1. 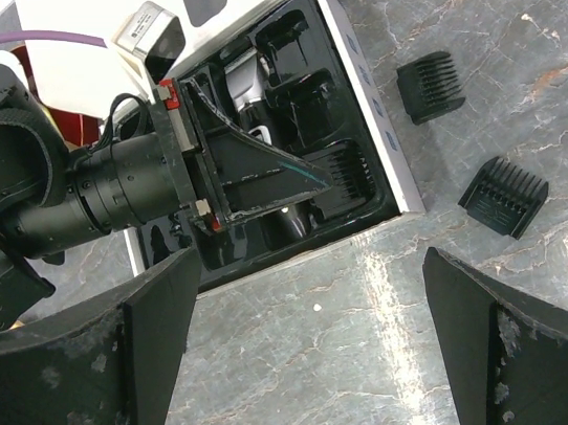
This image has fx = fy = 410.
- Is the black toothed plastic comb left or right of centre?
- Right.
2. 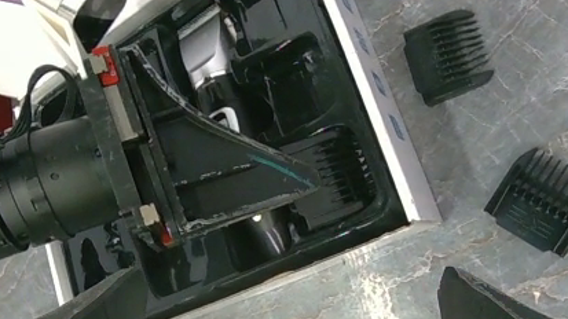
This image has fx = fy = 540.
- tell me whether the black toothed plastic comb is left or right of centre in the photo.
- Right.
